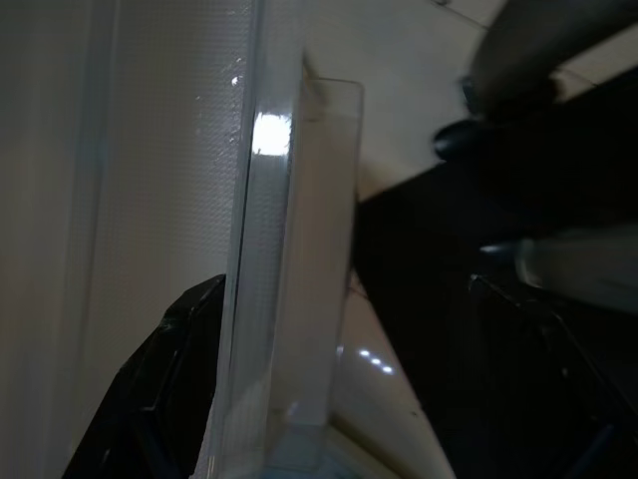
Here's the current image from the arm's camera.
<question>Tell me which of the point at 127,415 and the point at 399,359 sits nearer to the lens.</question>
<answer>the point at 127,415</answer>
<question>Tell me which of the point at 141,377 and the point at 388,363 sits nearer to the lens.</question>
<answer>the point at 141,377</answer>
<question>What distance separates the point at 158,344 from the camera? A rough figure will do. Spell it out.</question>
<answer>eight centimetres</answer>
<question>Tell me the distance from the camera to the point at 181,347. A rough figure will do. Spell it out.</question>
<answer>eight centimetres</answer>
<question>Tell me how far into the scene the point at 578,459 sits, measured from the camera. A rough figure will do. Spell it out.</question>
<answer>seven centimetres</answer>
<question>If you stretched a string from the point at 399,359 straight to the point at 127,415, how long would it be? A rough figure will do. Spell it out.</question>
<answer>seventy-eight centimetres</answer>
